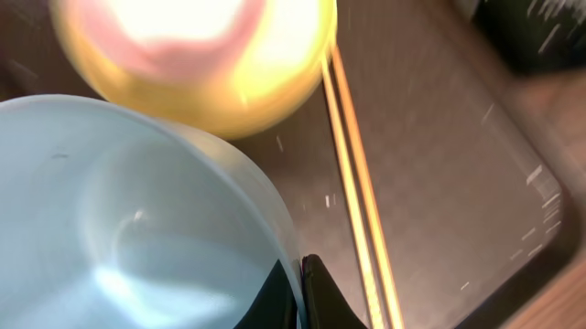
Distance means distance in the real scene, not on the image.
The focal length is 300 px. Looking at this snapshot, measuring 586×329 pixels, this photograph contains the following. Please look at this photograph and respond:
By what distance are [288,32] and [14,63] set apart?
0.656 feet

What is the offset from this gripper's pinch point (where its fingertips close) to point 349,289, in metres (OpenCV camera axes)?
(0.041, 0.059, 0.126)

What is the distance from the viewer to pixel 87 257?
0.132m

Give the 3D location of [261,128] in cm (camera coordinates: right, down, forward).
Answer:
(-2.6, -2.7, 22.4)

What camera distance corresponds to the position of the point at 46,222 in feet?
0.405

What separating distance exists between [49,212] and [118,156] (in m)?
0.036

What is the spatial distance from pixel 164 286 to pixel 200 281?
17 millimetres

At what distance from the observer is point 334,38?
232 mm

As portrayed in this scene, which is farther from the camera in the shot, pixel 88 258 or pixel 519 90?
pixel 519 90

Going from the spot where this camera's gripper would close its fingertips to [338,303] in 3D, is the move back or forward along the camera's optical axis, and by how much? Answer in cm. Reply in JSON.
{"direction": "back", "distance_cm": 3.1}

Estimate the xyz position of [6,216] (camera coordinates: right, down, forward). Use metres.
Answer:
(-0.112, 0.020, 0.114)

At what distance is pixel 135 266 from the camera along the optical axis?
136 mm

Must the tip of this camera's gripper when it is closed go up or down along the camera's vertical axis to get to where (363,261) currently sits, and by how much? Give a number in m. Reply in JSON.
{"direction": "down", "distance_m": 0.039}

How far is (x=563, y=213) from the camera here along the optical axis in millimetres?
237

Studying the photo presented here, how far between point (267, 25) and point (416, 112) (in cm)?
13.4

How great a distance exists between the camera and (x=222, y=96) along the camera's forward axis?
8.65 inches

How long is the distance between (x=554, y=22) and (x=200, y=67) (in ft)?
0.964

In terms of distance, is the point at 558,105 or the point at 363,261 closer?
the point at 363,261

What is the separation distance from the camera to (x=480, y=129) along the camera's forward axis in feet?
0.777

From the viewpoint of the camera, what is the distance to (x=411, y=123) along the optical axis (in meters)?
0.233

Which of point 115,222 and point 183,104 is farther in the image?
point 183,104

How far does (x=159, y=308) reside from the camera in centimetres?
13.5

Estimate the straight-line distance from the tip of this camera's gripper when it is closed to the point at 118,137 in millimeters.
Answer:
88

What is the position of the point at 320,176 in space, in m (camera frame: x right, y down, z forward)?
(0.019, 0.009, 0.225)

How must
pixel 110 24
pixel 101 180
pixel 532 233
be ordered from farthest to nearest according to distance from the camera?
pixel 532 233 → pixel 110 24 → pixel 101 180

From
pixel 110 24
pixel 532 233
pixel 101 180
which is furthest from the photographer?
pixel 532 233

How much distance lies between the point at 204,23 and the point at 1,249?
182 mm
